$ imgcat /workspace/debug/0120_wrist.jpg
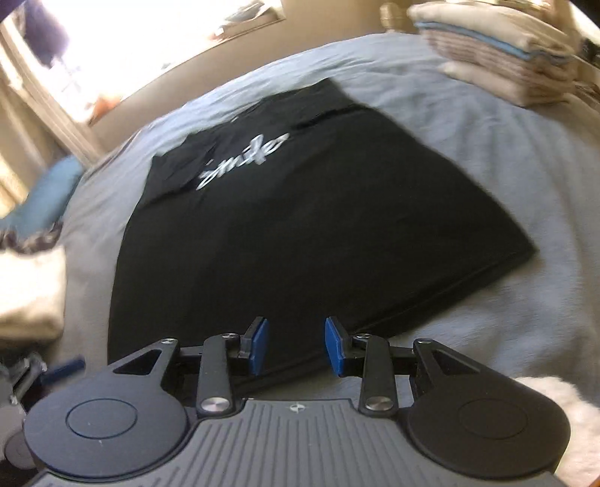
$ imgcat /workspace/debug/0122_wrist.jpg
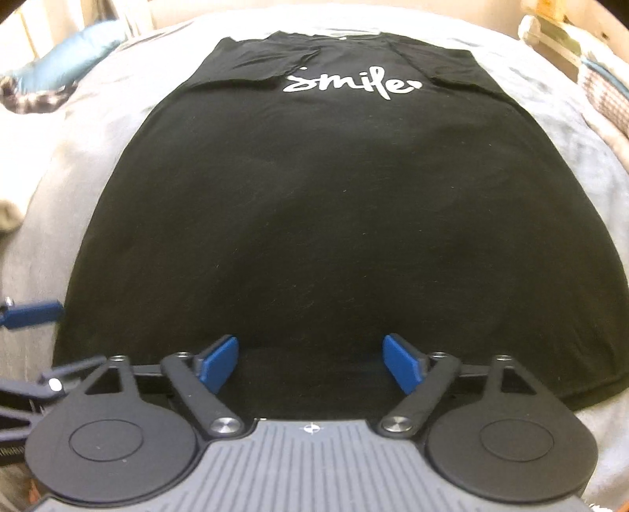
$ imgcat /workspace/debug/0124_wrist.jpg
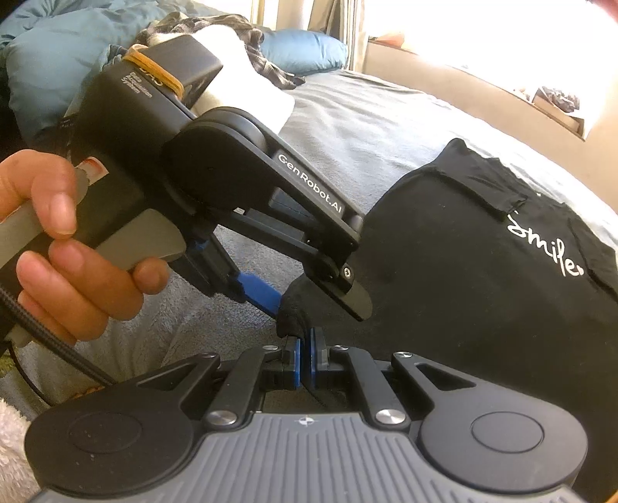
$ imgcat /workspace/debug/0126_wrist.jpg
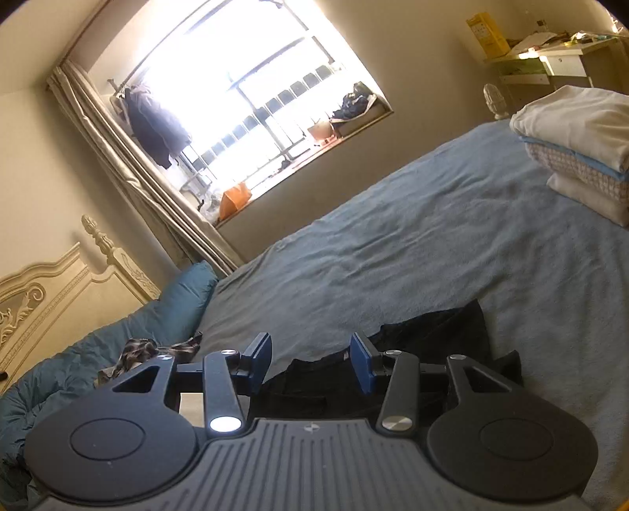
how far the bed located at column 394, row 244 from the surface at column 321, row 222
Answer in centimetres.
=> About 47.9 cm
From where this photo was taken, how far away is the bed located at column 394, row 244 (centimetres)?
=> About 66.2 cm
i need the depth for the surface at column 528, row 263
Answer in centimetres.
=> About 36.7 cm
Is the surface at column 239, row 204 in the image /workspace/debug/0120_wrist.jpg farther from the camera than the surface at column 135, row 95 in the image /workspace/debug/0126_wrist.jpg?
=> No
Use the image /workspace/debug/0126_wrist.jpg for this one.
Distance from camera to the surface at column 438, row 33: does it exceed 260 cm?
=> No
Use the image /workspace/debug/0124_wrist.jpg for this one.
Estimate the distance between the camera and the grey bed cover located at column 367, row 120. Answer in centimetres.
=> About 51.4 cm
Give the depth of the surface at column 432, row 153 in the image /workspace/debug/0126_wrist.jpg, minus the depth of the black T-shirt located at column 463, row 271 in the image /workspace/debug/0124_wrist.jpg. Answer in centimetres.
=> 70.5 cm
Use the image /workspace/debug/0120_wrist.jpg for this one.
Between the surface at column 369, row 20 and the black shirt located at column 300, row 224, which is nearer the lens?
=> The black shirt located at column 300, row 224
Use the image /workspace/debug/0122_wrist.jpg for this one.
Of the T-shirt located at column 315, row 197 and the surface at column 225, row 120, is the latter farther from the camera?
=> Yes
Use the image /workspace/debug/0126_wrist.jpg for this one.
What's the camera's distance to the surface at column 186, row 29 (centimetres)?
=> About 160.2 cm
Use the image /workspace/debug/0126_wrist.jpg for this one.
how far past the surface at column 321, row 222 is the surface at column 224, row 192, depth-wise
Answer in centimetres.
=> About 80.0 cm
